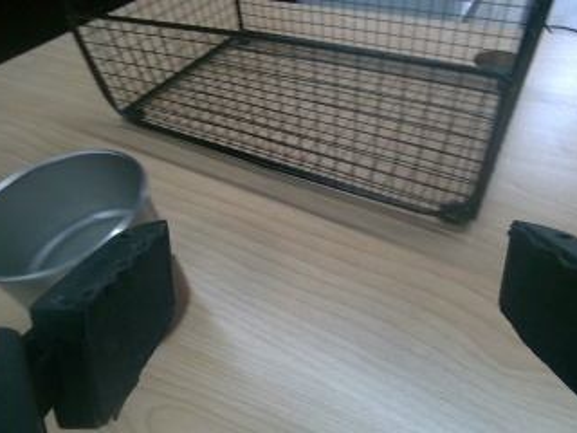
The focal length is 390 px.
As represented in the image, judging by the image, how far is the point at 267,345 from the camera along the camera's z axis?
20.7 centimetres

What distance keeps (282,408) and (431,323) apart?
8.8cm

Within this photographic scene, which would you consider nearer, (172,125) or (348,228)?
(348,228)

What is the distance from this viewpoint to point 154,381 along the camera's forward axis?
20.0 centimetres

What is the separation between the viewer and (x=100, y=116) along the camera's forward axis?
386 millimetres

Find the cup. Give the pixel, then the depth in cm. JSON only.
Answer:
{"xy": [56, 224], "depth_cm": 21.8}

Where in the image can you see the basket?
(318, 100)

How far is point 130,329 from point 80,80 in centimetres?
46.1

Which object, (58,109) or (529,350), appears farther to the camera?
(58,109)

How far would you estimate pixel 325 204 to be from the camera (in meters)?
0.273

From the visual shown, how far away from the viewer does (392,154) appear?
299mm

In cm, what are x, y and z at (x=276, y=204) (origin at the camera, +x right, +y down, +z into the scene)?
(-0.8, -0.8, 27.8)

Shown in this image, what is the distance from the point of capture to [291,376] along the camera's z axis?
19.5 centimetres

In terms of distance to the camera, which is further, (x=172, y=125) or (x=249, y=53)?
(x=249, y=53)

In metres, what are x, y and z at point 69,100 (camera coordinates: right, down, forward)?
(-0.230, -0.122, 0.418)

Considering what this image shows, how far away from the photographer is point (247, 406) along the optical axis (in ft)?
0.612

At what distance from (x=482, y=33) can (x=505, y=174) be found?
9.28 inches

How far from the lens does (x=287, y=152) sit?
1.035 ft

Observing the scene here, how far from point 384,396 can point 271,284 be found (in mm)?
87
